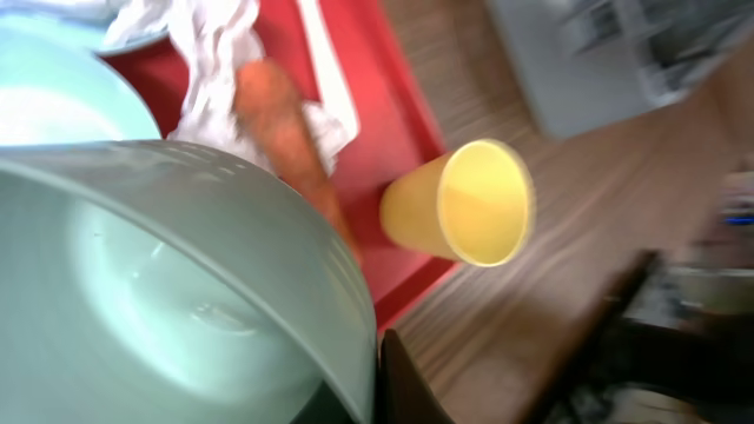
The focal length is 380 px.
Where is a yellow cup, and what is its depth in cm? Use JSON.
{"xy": [456, 207], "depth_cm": 29.1}
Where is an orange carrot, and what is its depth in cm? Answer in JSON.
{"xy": [268, 98], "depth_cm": 21.4}
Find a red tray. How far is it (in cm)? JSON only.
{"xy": [396, 145], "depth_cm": 29.6}
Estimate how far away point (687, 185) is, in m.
0.536
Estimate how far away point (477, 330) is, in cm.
32.8
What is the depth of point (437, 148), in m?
0.302
